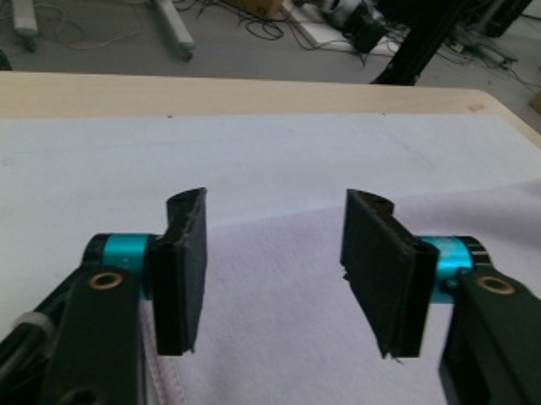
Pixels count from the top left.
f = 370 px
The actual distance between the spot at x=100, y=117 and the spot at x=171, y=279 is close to 17.5cm.
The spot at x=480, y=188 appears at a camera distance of 31.8cm.
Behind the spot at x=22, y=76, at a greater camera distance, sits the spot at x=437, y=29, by 89.7cm.
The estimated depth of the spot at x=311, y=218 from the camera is 22.2cm.
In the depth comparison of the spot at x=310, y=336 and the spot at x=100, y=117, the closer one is the spot at x=310, y=336.
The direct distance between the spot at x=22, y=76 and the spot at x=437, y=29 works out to 119.8cm.
